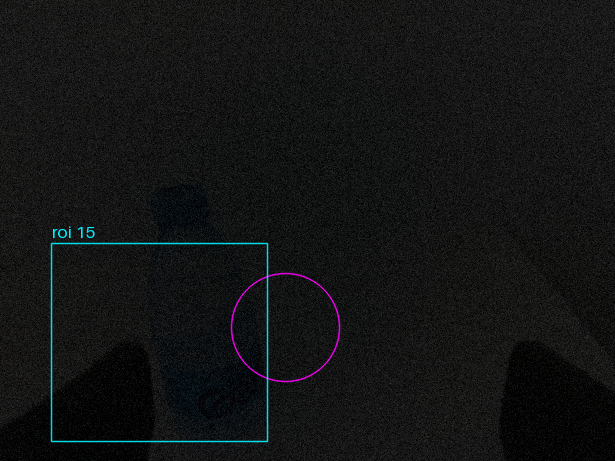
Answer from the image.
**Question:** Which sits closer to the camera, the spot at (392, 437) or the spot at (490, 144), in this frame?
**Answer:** The spot at (392, 437)

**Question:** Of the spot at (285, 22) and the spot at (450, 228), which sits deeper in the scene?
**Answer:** The spot at (450, 228)

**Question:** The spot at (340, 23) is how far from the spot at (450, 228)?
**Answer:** 25.5 cm

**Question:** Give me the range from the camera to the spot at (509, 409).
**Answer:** 11.7 cm

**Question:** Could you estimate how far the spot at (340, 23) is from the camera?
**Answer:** 57.2 cm

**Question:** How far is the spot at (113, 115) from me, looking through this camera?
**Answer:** 60.2 cm

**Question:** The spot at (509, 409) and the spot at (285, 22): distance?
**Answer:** 51.6 cm

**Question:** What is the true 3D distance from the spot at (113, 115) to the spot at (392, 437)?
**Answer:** 43.0 cm

